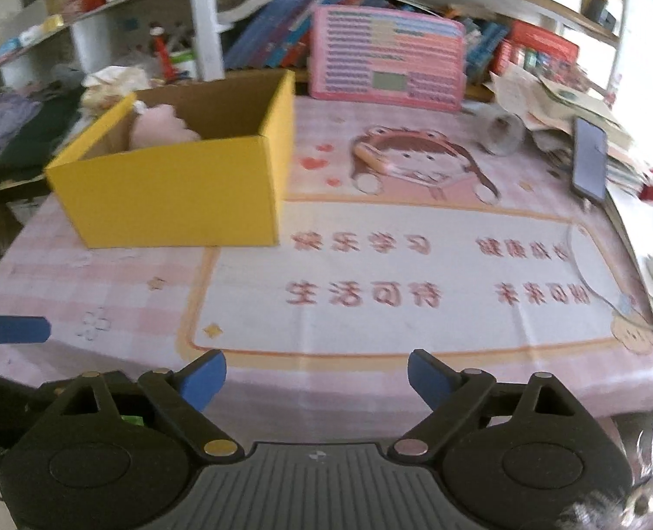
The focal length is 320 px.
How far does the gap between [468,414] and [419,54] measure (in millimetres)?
686

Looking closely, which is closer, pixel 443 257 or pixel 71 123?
pixel 443 257

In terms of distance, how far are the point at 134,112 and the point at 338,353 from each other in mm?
429

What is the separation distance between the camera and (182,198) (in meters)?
0.265

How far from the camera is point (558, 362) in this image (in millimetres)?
232

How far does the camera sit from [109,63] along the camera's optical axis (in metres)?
0.668

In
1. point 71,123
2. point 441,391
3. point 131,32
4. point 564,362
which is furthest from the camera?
point 131,32

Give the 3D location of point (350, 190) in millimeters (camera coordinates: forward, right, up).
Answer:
(382, 29, 90)

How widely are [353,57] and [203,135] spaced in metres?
0.351

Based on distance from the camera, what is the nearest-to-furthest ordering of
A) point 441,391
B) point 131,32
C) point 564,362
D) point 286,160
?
point 441,391 → point 564,362 → point 286,160 → point 131,32

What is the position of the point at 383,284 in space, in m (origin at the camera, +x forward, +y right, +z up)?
(0.288, 0.052, -0.017)

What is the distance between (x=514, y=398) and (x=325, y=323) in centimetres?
19.1

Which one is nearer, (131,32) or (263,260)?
(263,260)

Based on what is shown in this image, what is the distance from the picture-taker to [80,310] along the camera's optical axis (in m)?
0.255

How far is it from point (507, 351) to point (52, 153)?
757 mm

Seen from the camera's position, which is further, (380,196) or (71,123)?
(71,123)

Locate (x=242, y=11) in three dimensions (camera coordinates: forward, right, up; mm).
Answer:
(505, -168, 532)

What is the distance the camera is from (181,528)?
3.1 centimetres

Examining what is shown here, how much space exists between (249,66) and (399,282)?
0.644 metres

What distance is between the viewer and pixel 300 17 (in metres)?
0.552

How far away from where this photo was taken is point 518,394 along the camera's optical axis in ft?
0.253

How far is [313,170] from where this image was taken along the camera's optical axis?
411 millimetres

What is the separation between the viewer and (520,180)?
430 mm
